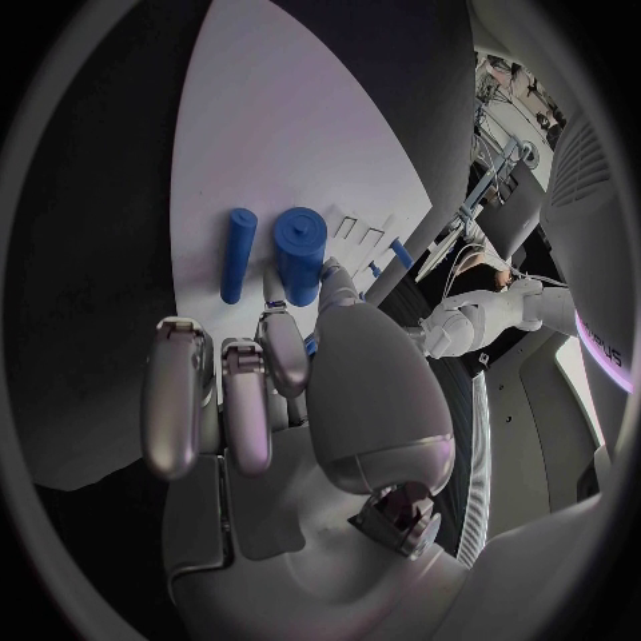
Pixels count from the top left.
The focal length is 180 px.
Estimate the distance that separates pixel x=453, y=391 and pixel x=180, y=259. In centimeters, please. Best guess: 273.6 cm.
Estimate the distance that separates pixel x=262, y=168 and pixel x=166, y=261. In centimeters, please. Best guess: 6.6 cm.
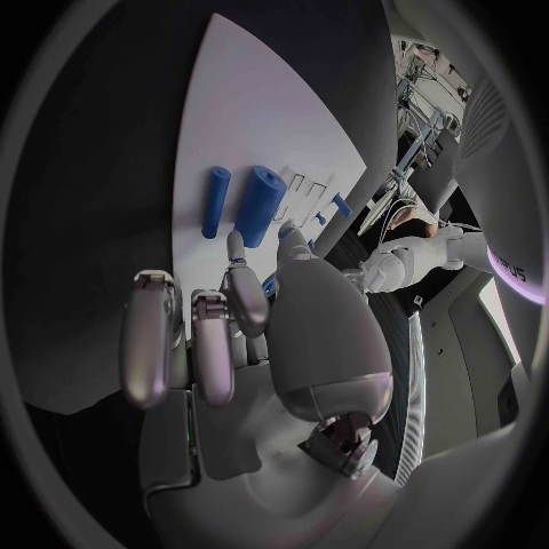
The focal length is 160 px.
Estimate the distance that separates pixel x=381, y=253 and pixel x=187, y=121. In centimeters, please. Best guess: 47.8 cm.
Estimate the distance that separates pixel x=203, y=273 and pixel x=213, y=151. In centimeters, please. Best guess: 12.5 cm.
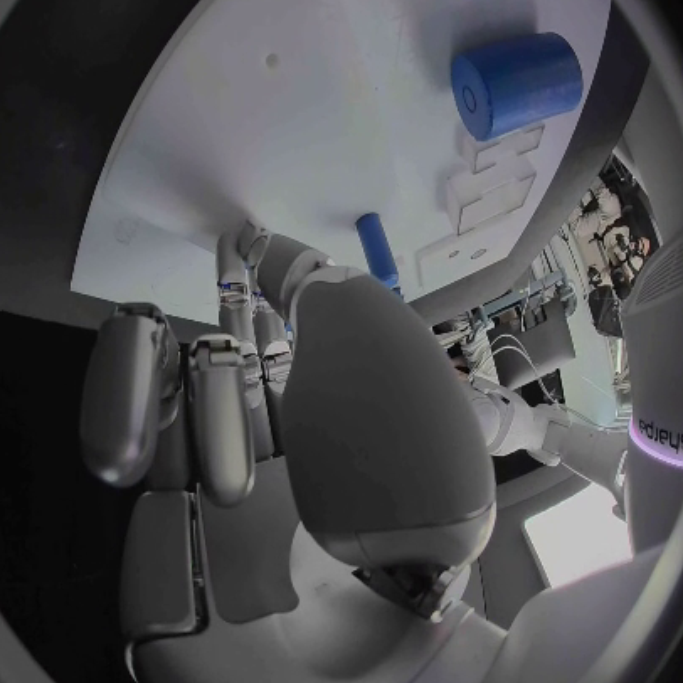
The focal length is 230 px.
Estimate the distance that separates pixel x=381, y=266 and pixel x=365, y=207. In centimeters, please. Best guess: 3.8 cm.
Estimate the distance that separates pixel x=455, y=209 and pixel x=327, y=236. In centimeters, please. Best guess: 9.6 cm.
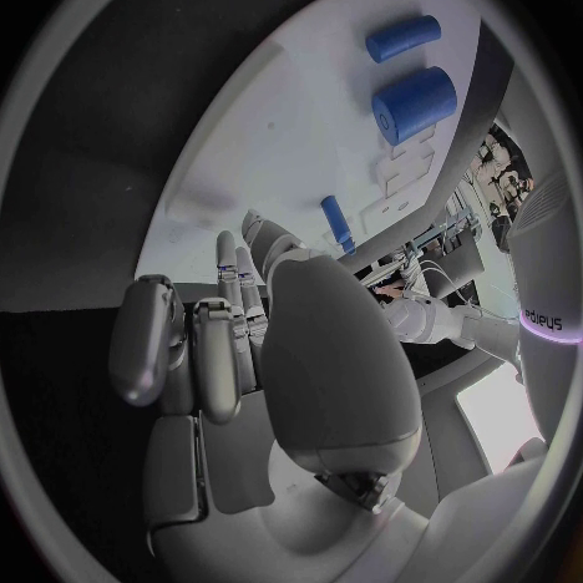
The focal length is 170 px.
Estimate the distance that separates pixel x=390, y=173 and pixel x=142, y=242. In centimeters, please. Best guess: 25.5 cm.
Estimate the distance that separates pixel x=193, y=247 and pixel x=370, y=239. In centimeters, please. Best guess: 38.5 cm.
